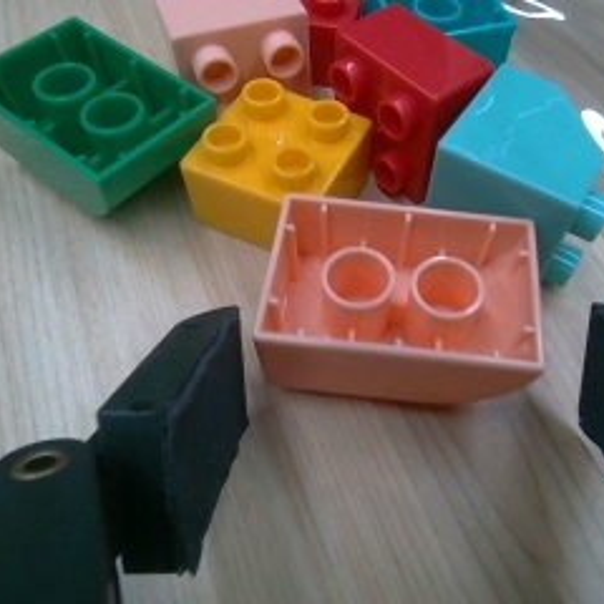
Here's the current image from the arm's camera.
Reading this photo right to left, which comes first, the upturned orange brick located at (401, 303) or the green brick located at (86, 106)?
the upturned orange brick

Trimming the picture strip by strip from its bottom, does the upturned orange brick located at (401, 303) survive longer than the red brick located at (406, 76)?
no

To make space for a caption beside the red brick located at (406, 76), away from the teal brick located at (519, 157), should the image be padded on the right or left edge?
left

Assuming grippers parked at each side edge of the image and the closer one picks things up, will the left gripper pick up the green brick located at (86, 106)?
yes

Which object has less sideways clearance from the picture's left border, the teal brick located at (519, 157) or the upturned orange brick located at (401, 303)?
the upturned orange brick

